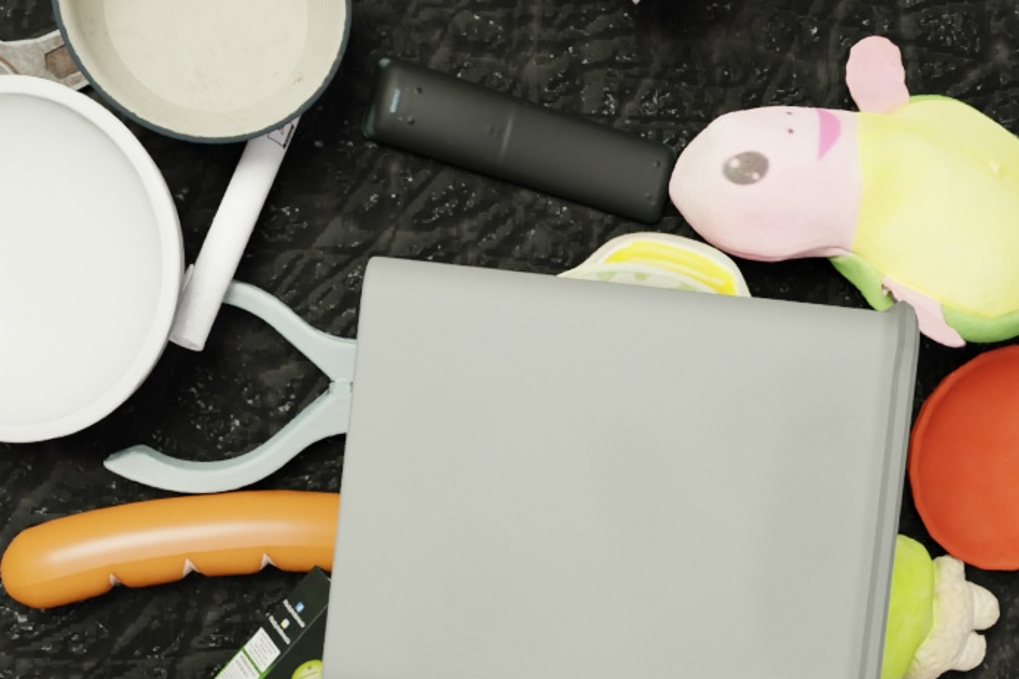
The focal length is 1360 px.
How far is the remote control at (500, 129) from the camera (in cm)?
64.8
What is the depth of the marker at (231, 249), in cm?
60.1
